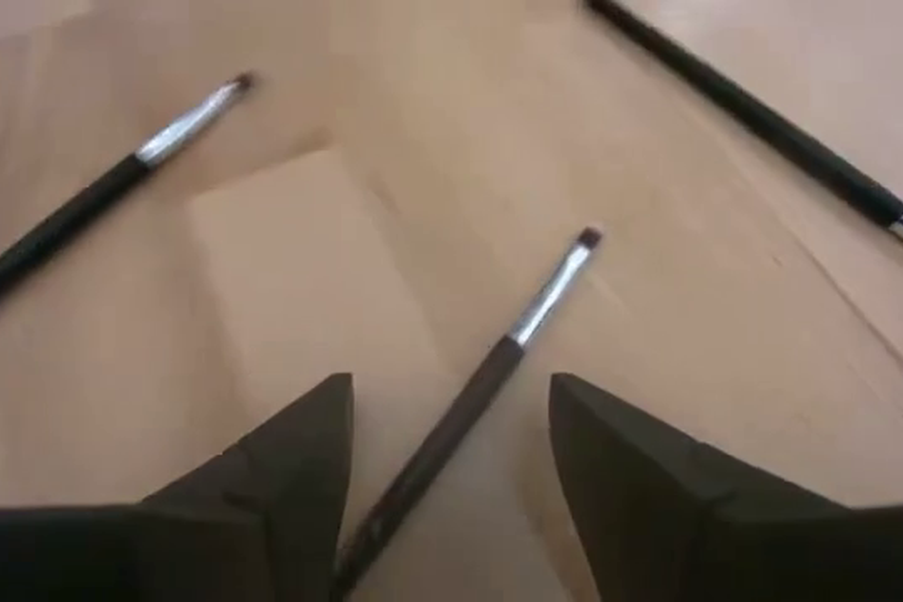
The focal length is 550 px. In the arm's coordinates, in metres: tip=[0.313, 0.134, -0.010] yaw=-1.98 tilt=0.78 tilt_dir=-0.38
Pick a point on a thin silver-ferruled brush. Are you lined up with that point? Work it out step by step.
Thin silver-ferruled brush: at (502, 358)
Where the gripper would land if lowered straight down: (455, 405)
Gap right in the image ≈ 0.011 m
Gap up in the image ≈ 0.010 m
Image right, in the arm's axes = (cos(yaw), sin(yaw)) = (cos(-1.98), sin(-1.98)) = (-0.398, -0.917)
Image up, in the arm's axes = (-sin(yaw), cos(yaw)) = (0.917, -0.398)
Move = gap right × image right + gap up × image up = 0.011 × (-0.398, -0.917) + 0.010 × (0.917, -0.398) = (0.005, -0.014) m
Goal = tip + move = (0.313, 0.134) + (0.005, -0.014) = (0.318, 0.120) m
Length of the move = √(0.005² + (-0.014)²) = 0.015 m
Lined up (within 0.02 m)? 0.015 < 0.02, so yes
